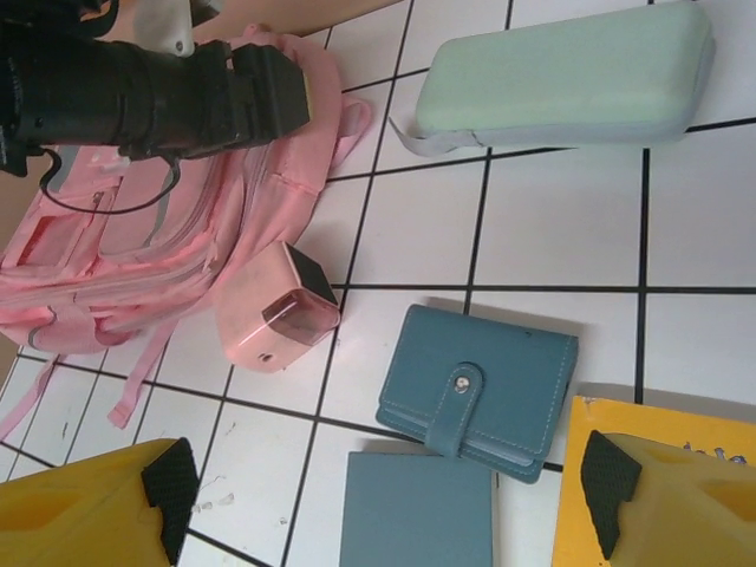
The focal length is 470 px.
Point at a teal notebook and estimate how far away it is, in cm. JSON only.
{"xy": [418, 510], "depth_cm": 26.0}
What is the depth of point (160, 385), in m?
0.432
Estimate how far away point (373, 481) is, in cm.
28.0
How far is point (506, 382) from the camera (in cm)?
25.5
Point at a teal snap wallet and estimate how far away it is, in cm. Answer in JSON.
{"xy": [476, 386], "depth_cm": 26.1}
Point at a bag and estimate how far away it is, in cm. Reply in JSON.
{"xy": [90, 280], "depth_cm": 43.3}
